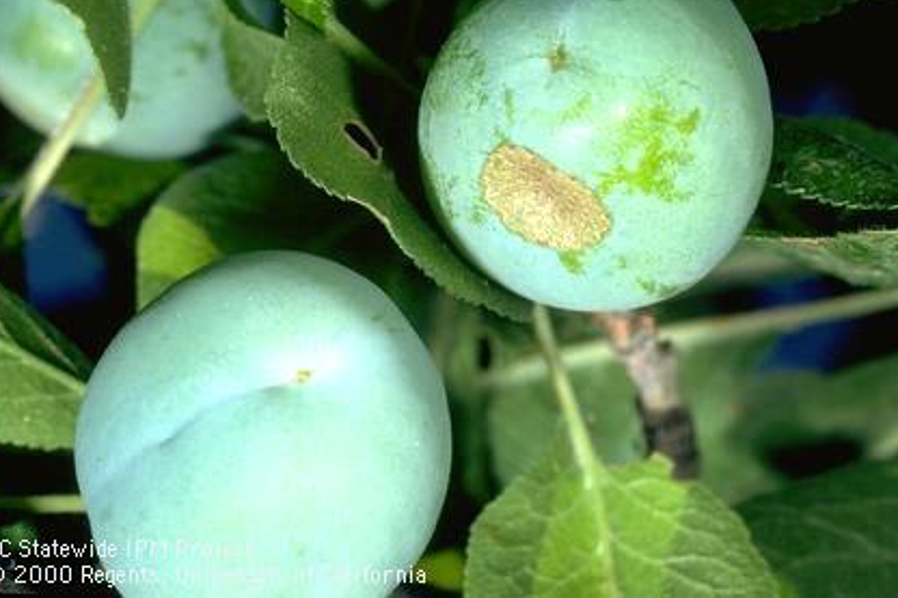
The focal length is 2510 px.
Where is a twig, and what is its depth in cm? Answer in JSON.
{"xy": [655, 387], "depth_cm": 35.7}
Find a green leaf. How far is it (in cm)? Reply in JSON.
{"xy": [352, 165], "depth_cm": 30.3}
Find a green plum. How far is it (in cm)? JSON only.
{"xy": [596, 132], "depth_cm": 27.6}
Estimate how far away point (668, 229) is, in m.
0.283
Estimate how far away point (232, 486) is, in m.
0.288
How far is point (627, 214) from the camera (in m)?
0.281
